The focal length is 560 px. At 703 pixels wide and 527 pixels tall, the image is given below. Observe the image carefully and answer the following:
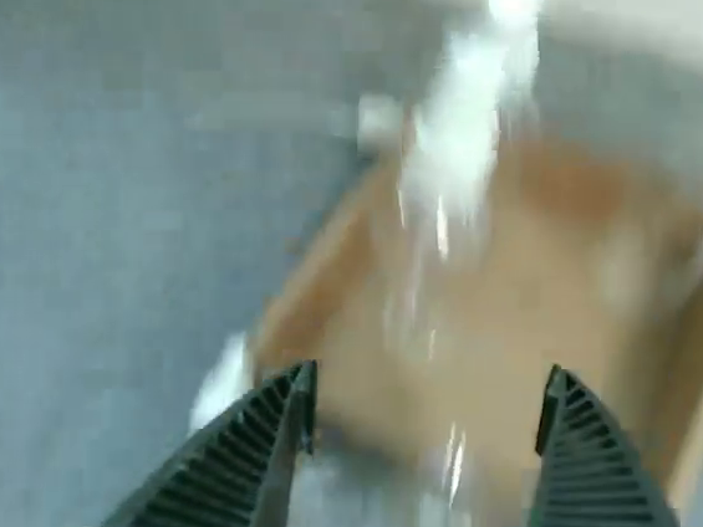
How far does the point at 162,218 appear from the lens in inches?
11.65

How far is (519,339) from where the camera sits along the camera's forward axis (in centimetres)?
24.6

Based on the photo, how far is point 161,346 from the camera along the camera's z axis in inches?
10.17

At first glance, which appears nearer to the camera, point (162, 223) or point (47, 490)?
point (47, 490)

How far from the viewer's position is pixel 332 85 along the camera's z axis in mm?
342

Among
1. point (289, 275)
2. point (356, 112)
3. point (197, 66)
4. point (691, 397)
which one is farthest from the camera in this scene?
point (197, 66)

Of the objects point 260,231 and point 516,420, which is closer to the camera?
point 516,420

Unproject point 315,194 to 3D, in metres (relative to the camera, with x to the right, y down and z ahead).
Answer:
(-0.019, -0.037, 0.298)

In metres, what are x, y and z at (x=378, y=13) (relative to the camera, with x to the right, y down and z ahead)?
(0.018, -0.168, 0.378)

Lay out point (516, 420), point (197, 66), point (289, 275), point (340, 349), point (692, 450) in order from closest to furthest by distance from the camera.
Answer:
point (692, 450)
point (516, 420)
point (340, 349)
point (289, 275)
point (197, 66)

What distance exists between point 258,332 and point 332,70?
20.2 centimetres

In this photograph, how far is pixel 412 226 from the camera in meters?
0.281

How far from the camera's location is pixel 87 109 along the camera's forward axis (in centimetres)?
34.3

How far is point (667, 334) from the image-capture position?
242mm

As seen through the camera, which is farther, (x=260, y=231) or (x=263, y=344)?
(x=260, y=231)

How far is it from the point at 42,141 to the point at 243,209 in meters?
0.132

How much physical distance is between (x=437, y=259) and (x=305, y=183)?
0.084 meters

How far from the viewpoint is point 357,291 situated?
0.860ft

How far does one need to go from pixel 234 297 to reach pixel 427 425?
10.8cm

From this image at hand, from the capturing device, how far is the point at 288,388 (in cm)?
11.9

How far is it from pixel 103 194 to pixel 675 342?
0.290m

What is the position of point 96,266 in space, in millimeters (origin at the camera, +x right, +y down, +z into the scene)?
(-125, 2, 283)

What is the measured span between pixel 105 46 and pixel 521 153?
0.916 feet
